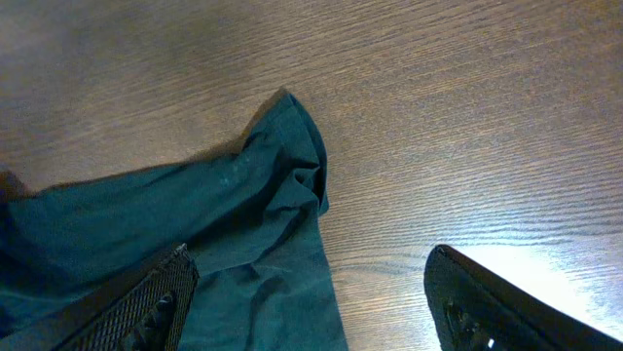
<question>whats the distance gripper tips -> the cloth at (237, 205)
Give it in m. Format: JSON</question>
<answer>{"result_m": 0.185}</answer>
